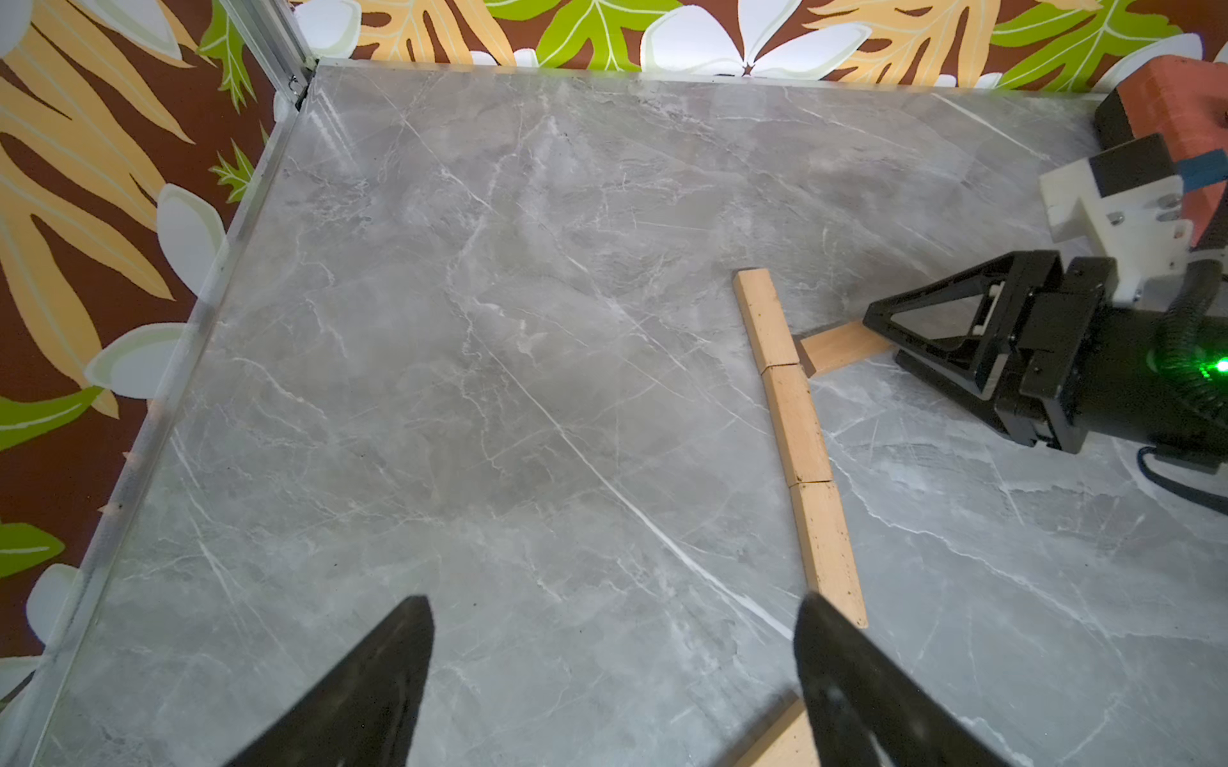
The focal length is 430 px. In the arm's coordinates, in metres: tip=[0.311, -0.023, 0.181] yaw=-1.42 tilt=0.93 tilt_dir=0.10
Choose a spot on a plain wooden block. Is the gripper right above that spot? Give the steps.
Plain wooden block: at (838, 347)
Where the gripper would land: (595, 612)
Offset right in the image ~ 0.171 m
Offset up in the image ~ 0.156 m
Image right, in the arm's axes = (cos(yaw), sin(yaw)) = (cos(-1.42), sin(-1.42)) = (0.150, -0.989)
Image up, in the arm's axes = (-sin(yaw), cos(yaw)) = (0.989, 0.150)
Move = offset right * image right + offset up * image up = 0.171 * (0.150, -0.989) + 0.156 * (0.989, 0.150) = (0.180, -0.146) m
New position = tip + move = (0.311, -0.023) + (0.180, -0.146) = (0.491, -0.169) m
Length of the move = sqrt(0.180**2 + (-0.146)**2) = 0.232 m
Lined up (within 0.02 m)? 0.232 >= 0.02, so no
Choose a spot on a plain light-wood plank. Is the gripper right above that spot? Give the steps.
Plain light-wood plank: at (774, 347)
Where the gripper would land: (595, 612)
Offset right in the image ~ 0.125 m
Offset up in the image ~ 0.154 m
Image right, in the arm's axes = (cos(yaw), sin(yaw)) = (cos(-1.42), sin(-1.42)) = (0.150, -0.989)
Image up, in the arm's axes = (-sin(yaw), cos(yaw)) = (0.989, 0.150)
Move = offset right * image right + offset up * image up = 0.125 * (0.150, -0.989) + 0.154 * (0.989, 0.150) = (0.171, -0.101) m
New position = tip + move = (0.311, -0.023) + (0.171, -0.101) = (0.482, -0.124) m
Length of the move = sqrt(0.171**2 + (-0.101)**2) = 0.199 m
Lined up (within 0.02 m)? 0.199 >= 0.02, so no
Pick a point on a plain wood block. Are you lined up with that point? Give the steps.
Plain wood block: at (795, 419)
Where the gripper would land: (595, 612)
Offset right in the image ~ 0.130 m
Offset up in the image ~ 0.105 m
Image right, in the arm's axes = (cos(yaw), sin(yaw)) = (cos(-1.42), sin(-1.42)) = (0.150, -0.989)
Image up, in the arm's axes = (-sin(yaw), cos(yaw)) = (0.989, 0.150)
Move = offset right * image right + offset up * image up = 0.130 * (0.150, -0.989) + 0.105 * (0.989, 0.150) = (0.123, -0.113) m
New position = tip + move = (0.311, -0.023) + (0.123, -0.113) = (0.434, -0.136) m
Length of the move = sqrt(0.123**2 + (-0.113)**2) = 0.167 m
Lined up (within 0.02 m)? 0.167 >= 0.02, so no
